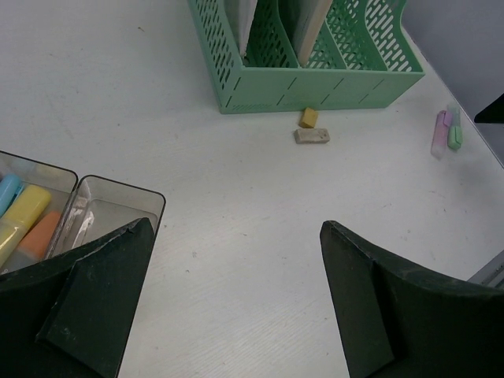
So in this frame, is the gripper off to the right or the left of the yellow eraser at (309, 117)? Left
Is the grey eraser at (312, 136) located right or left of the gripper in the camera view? Right
